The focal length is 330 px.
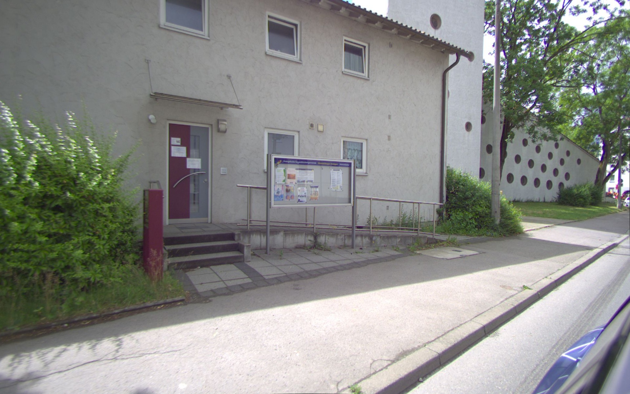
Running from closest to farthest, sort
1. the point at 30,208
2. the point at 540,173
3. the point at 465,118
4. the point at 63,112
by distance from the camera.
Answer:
1. the point at 30,208
2. the point at 63,112
3. the point at 465,118
4. the point at 540,173

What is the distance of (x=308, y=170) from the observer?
22.2ft

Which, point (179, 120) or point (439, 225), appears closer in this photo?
point (179, 120)

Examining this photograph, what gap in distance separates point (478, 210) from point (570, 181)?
33508mm

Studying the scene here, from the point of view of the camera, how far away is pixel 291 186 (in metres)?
6.55

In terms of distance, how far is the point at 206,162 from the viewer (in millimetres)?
7326

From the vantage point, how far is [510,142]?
31801 millimetres

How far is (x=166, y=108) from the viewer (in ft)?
22.2

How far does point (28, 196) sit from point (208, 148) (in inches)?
166

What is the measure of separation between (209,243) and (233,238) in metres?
0.53

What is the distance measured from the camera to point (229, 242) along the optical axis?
5.84 metres

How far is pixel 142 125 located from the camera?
6514 millimetres

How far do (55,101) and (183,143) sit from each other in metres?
2.24

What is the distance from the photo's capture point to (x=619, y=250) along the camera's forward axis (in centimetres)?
891

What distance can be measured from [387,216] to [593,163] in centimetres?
4029

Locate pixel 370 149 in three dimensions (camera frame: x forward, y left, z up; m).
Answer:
(9.77, -1.79, 1.27)

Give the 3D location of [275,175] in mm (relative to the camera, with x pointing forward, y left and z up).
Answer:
(6346, 680, 332)

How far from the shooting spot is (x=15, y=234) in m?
3.17

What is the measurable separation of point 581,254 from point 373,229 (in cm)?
480

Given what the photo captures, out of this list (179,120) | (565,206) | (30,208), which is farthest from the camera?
(565,206)

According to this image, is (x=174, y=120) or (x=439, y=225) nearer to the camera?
(x=174, y=120)

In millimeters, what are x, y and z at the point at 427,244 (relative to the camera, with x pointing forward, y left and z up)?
(8041, -2877, -1206)
